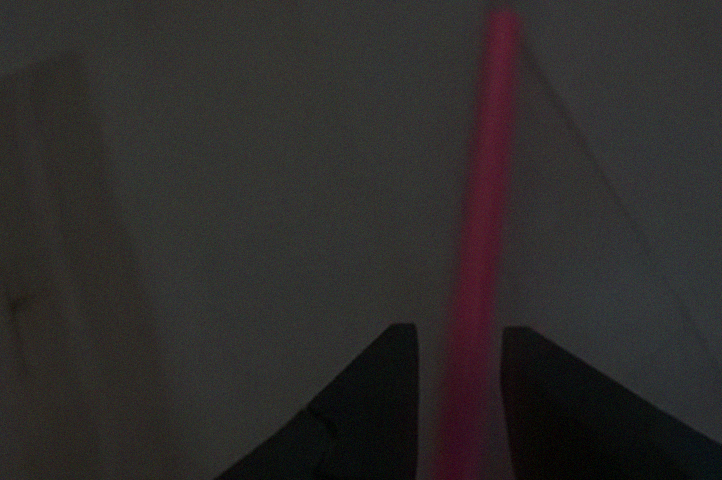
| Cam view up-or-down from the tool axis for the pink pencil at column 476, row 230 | up |
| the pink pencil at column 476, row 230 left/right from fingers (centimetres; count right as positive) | +0.5 |
